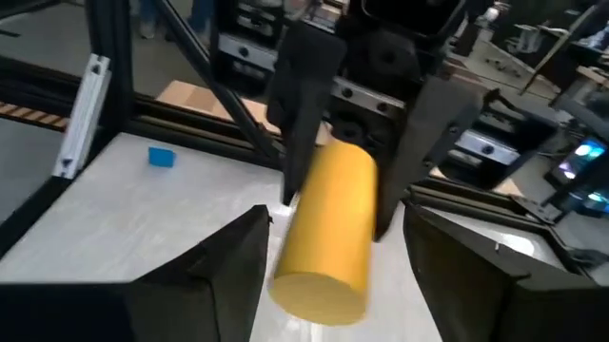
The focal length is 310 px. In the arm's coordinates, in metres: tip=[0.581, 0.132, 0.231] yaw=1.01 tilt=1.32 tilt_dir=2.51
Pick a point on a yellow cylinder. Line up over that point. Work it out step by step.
Yellow cylinder: pixel (318, 290)
Spot straight below the gripper: (333, 221)
Offset right in the picture ≈ -0.006 m
Offset up in the picture ≈ -0.028 m
Picture right, in the arm's axes = (cos(yaw), sin(yaw)) = (cos(1.01), sin(1.01)) = (0.532, 0.847)
Picture up, in the arm's axes = (-sin(yaw), cos(yaw)) = (-0.847, 0.532)
Move = offset right · picture right + offset up · picture up = -0.006 · (0.532, 0.847) + (-0.028) · (-0.847, 0.532) = (0.021, -0.020) m
New position = tip + move = (0.581, 0.132) + (0.021, -0.020) = (0.602, 0.112) m
Length of the move = √(0.021² + (-0.020)²) = 0.029 m
Already lined up (within 0.02 m)? 0.029 ≥ 0.02, so no
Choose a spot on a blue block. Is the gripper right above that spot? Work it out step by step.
Blue block: pixel (162, 156)
Spot straight below the gripper: (333, 221)
Offset right in the picture ≈ -0.150 m
Offset up in the picture ≈ 0.262 m
Picture right, in the arm's axes = (cos(yaw), sin(yaw)) = (cos(1.01), sin(1.01)) = (0.532, 0.847)
Picture up, in the arm's axes = (-sin(yaw), cos(yaw)) = (-0.847, 0.532)
Move = offset right · picture right + offset up · picture up = -0.150 · (0.532, 0.847) + 0.262 · (-0.847, 0.532) = (-0.302, 0.012) m
New position = tip + move = (0.581, 0.132) + (-0.302, 0.012) = (0.279, 0.144) m
Length of the move = √((-0.302)² + 0.012²) = 0.302 m
Lined up (within 0.02 m)? 0.302 ≥ 0.02, so no
